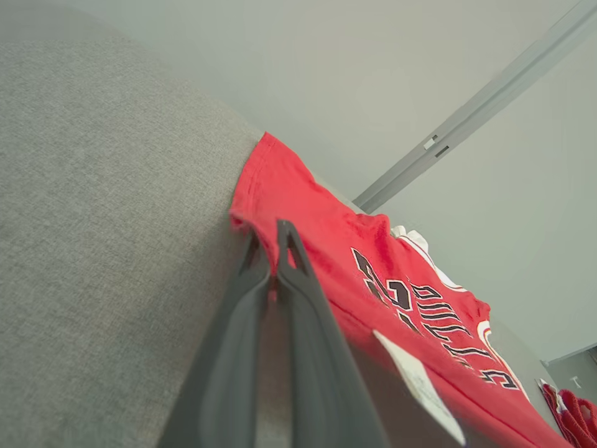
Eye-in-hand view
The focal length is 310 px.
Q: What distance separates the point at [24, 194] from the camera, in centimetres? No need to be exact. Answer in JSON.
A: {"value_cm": 14}
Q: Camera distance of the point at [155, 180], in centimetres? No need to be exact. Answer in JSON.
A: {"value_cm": 21}
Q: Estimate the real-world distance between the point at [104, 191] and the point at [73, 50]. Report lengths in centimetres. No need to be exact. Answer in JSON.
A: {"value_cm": 18}
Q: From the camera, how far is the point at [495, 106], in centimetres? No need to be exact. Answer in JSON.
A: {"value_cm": 69}
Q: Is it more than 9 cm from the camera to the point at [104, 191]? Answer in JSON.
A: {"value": true}
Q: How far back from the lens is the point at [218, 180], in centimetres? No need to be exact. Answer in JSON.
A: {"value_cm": 26}
